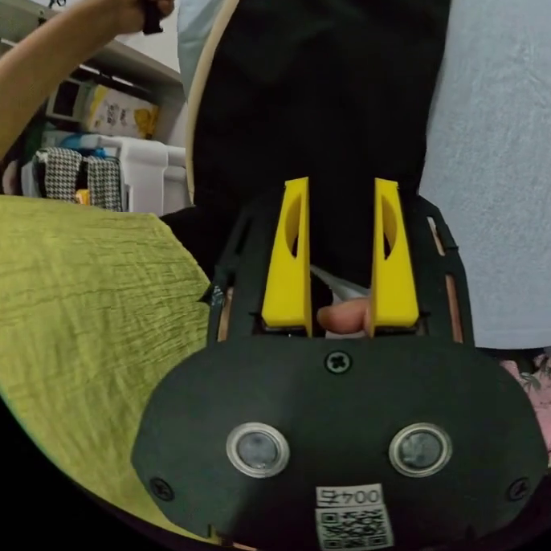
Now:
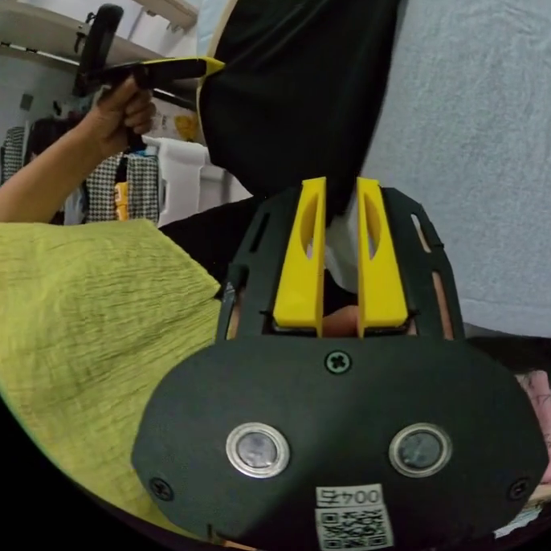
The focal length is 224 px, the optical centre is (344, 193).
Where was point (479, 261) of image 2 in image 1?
[488, 298]
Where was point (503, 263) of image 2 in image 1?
[504, 298]
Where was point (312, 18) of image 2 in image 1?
[348, 53]
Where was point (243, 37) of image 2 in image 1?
[255, 56]
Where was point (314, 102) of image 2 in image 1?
[355, 159]
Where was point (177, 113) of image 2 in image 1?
[137, 106]
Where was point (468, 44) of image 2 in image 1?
[500, 111]
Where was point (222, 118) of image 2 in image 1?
[231, 156]
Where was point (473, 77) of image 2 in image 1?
[501, 147]
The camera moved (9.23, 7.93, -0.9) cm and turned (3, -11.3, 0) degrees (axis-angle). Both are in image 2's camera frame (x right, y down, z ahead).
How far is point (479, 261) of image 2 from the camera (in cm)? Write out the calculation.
Match in image 1: (488, 298)
Lens distortion: too large to triangulate
Depth: about 19.8 cm
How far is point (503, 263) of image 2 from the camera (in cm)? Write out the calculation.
Match in image 1: (504, 298)
Lens distortion: too large to triangulate
Depth: about 18.9 cm
